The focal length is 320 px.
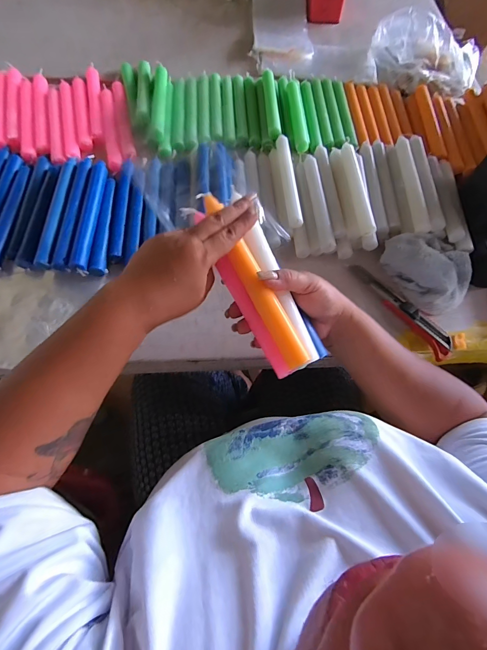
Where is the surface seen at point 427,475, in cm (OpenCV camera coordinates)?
(14.4, 11.8, 24.7)

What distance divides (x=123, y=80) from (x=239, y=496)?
0.780 meters

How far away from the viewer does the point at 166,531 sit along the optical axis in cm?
22.6

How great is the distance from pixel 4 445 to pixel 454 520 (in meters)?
0.315

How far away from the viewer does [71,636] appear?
0.172 metres

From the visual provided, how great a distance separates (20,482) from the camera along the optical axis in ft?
0.814

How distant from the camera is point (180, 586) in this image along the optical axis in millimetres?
194

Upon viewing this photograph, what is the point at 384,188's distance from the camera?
533 mm

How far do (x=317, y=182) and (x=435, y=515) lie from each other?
48.1 centimetres

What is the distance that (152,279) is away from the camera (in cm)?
27.6

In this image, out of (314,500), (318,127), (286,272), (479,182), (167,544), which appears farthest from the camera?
(318,127)

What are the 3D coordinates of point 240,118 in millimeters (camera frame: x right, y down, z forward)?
(-6, -390, 615)

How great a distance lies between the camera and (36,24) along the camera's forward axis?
0.746 meters

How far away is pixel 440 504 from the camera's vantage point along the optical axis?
211mm

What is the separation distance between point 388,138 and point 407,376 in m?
0.494

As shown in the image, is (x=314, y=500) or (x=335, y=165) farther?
(x=335, y=165)

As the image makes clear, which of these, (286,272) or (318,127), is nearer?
(286,272)

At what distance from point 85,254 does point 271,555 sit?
41.9cm

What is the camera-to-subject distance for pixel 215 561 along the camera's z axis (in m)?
0.208

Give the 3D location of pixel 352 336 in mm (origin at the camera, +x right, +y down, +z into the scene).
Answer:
(122, 13, 356)

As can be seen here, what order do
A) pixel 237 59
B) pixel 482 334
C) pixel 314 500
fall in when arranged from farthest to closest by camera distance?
pixel 237 59, pixel 482 334, pixel 314 500

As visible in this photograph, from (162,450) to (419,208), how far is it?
0.555 metres

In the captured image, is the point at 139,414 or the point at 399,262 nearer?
the point at 399,262
